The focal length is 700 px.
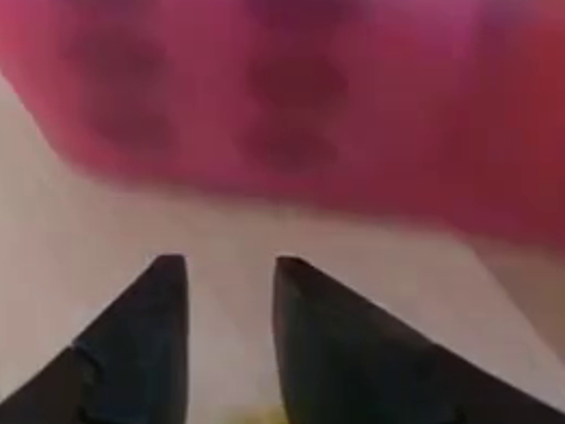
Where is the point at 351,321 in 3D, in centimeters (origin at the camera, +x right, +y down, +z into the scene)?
(0.8, 1.3, 8.5)

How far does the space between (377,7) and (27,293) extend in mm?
86

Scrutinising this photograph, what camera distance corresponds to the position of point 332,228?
5.69 inches

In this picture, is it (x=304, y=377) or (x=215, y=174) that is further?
(x=215, y=174)

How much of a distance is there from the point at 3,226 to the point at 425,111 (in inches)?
3.44

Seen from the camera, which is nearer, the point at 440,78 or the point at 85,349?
the point at 85,349

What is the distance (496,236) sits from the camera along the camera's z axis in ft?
0.467

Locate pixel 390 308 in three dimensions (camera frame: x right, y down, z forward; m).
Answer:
(0.019, 0.018, 0.137)

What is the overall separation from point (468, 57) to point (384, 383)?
0.159 ft

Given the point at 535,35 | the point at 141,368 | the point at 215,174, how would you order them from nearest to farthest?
the point at 141,368, the point at 535,35, the point at 215,174

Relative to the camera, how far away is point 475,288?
0.459 ft

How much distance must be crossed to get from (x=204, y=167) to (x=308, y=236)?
2.5cm

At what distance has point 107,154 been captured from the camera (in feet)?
0.446

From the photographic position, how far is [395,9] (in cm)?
9.1

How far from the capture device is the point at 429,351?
0.079m

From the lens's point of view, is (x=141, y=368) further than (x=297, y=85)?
No

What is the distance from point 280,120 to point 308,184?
0.021 metres

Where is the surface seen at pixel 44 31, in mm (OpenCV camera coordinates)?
(-36, -28, 103)

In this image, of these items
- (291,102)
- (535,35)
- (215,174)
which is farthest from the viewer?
(215,174)

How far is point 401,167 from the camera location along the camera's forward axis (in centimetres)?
12.6

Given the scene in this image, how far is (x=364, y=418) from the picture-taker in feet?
0.241

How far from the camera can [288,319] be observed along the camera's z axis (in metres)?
0.098

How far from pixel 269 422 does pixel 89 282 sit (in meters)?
0.043
